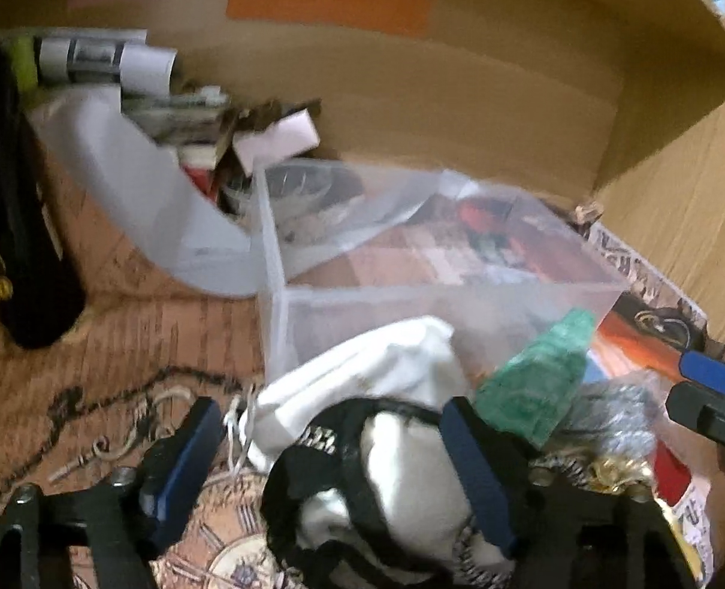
Does the spot at pixel (182, 295) appear closer to the camera than the spot at pixel (555, 36) in this picture? (Y/N) -> Y
What's the depth to the spot at pixel (120, 296) in m? -> Depth: 0.22 metres.
Does the spot at pixel (297, 33) lie beyond 0.2 metres of the camera? (Y/N) -> Y
I'd like the distance from the camera to the spot at pixel (307, 513). In m, please. -> Approximately 0.11 metres.
How far are the spot at pixel (153, 250) and the spot at pixel (88, 387) from each other in m? -> The distance is about 0.11 metres.
Compute the depth of the spot at pixel (88, 387) in camera coordinates. In m, please. -> Somewhere near 0.16 metres.
The spot at pixel (153, 250) — depth in m? -> It's 0.23 metres away.
